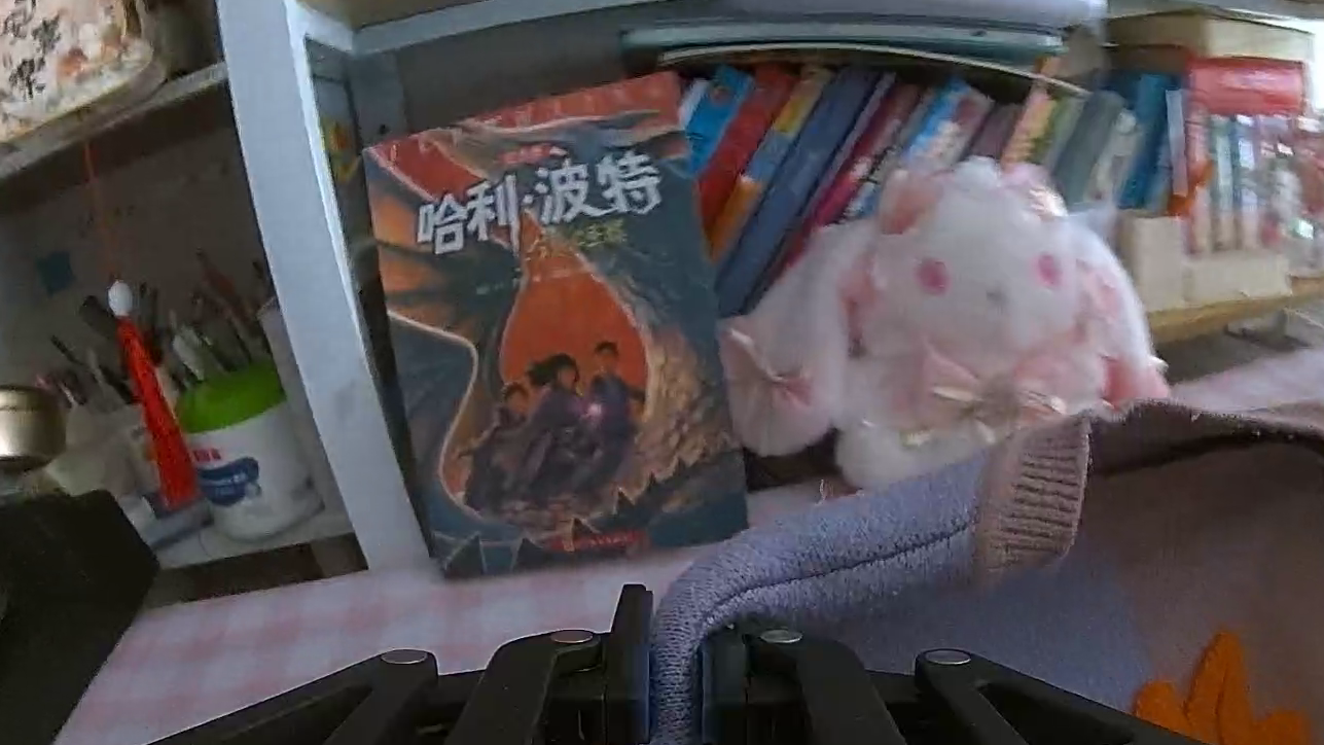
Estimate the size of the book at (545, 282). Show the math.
Actual span ≈ 22.8 cm
Edges: (517, 107), (589, 556)
Span in pixels = sqrt((589 - 517)^2 + (556 - 107)^2) = 455 px
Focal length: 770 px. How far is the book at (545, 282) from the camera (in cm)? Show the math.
Distance = focal length * actual span / span in pixels = 770 * 22.8 / 455 = 38.6 cm
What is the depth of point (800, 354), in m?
0.400
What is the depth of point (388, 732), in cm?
7.7
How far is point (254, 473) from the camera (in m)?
0.445
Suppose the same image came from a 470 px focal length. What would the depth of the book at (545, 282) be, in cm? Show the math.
Distance = focal length * actual span / span in pixels = 470 * 22.8 / 455 = 23.6 cm
